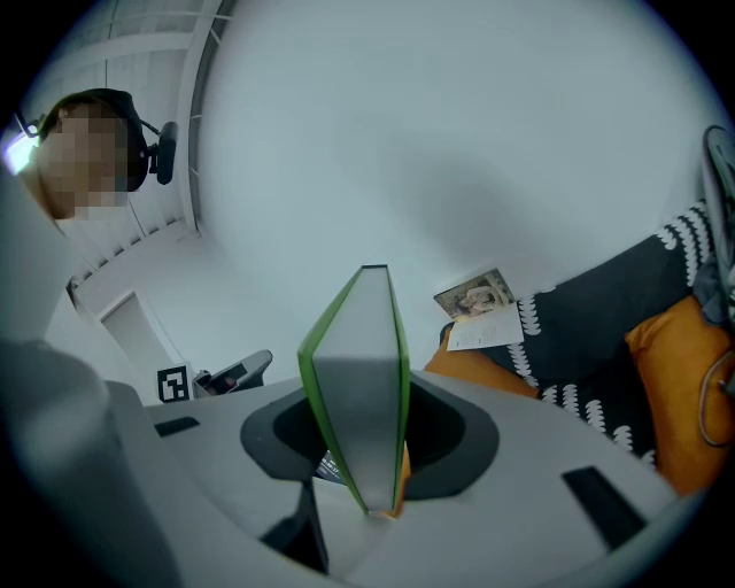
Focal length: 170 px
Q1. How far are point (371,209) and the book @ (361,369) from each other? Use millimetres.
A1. 525 millimetres

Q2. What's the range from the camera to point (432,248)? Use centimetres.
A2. 48.3 centimetres

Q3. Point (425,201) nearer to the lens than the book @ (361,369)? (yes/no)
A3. no

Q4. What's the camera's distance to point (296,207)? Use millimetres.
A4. 670 millimetres

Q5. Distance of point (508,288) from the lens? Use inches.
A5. 15.7 inches

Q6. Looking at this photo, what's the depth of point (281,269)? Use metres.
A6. 1.021 metres

